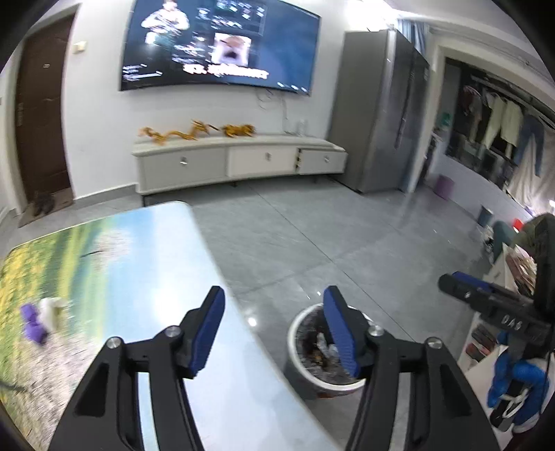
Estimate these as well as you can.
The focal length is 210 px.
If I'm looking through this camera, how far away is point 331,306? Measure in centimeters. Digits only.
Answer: 10.1
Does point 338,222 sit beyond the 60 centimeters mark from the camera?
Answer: yes
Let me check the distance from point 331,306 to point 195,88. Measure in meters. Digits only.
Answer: 1.637
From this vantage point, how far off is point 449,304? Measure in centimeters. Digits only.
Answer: 89.2
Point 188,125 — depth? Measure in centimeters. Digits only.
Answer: 133.0
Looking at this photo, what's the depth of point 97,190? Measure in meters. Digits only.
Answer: 1.194
